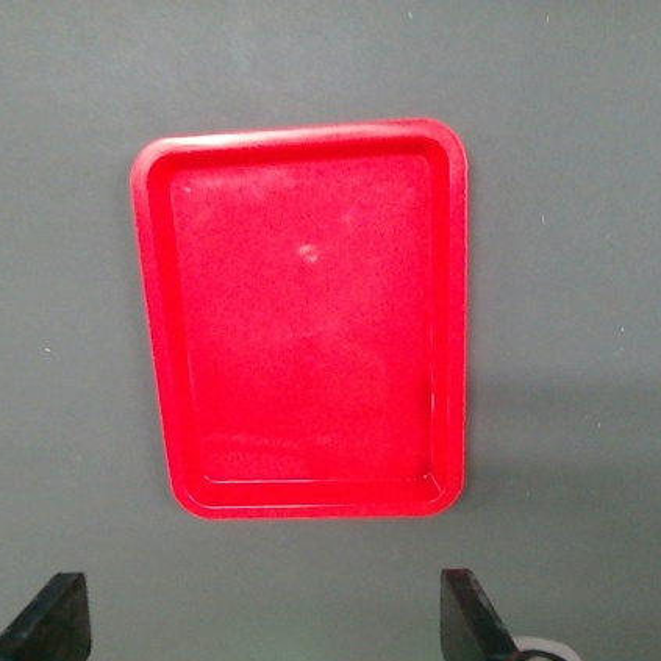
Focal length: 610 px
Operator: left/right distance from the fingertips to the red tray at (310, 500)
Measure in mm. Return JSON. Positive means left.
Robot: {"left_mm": -14}
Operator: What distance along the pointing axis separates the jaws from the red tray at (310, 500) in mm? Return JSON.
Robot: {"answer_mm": 387}
